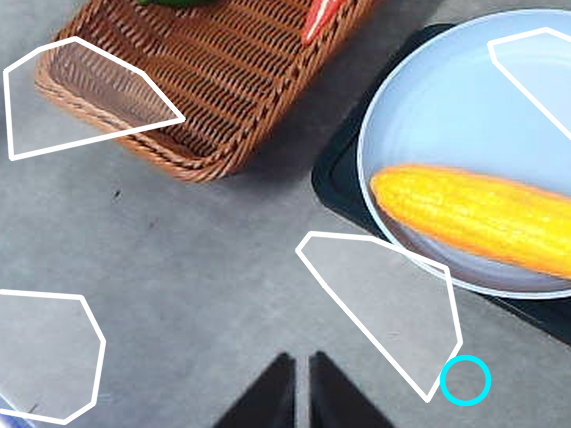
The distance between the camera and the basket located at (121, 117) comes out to 47.5 centimeters.
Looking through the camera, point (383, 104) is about 46.0 centimeters away.
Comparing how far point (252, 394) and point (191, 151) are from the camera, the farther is point (191, 151).
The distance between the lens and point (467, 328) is 40.8 centimeters.
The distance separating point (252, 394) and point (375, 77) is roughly 43.1 centimeters.
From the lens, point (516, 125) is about 45.3 centimeters away.
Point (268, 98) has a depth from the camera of 44.4 centimeters.
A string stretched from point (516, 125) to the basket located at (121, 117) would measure 25.9 centimeters.
